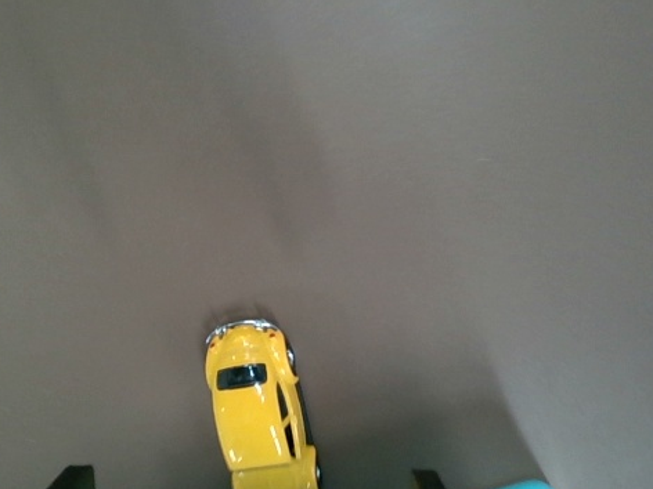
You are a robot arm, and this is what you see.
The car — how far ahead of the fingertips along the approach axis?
0.099m.
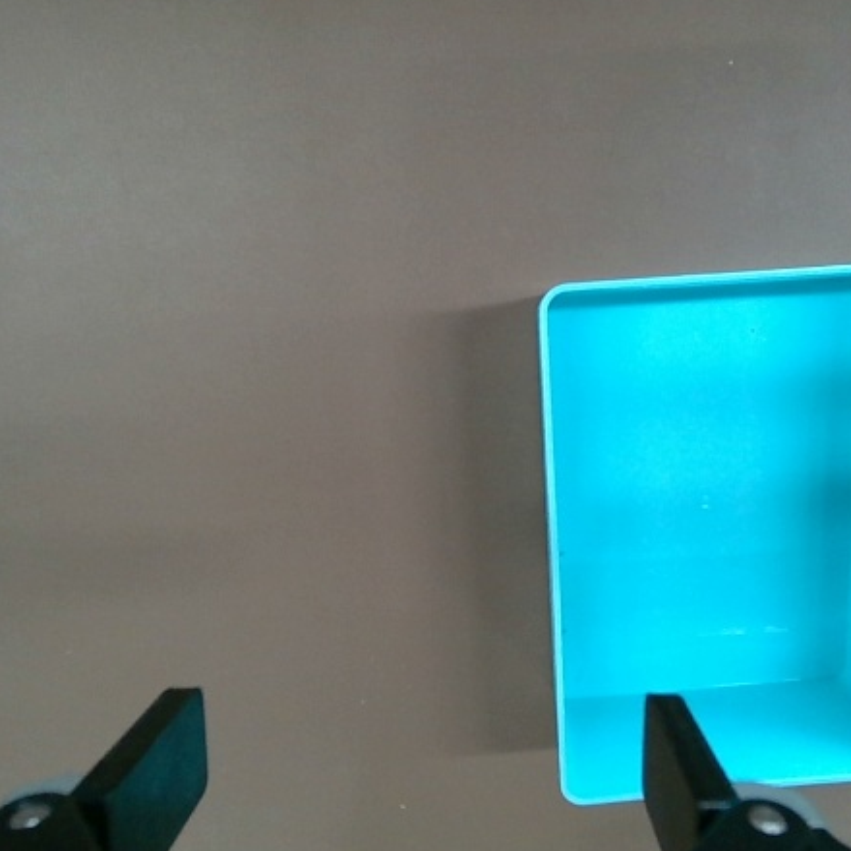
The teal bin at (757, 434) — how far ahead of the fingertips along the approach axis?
0.357m.
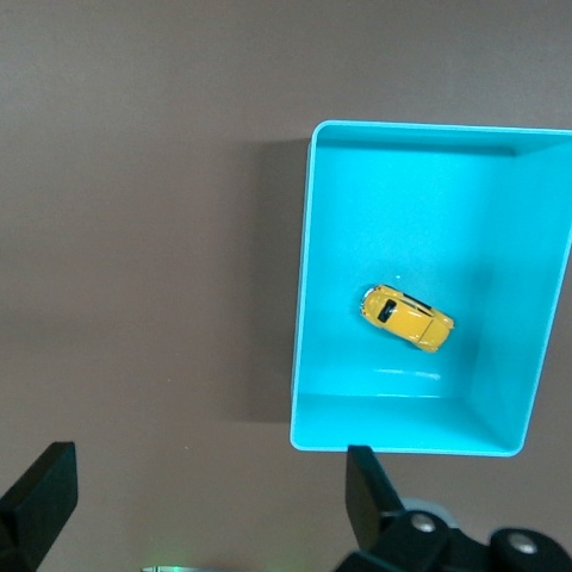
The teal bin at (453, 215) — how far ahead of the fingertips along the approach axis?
0.353m.
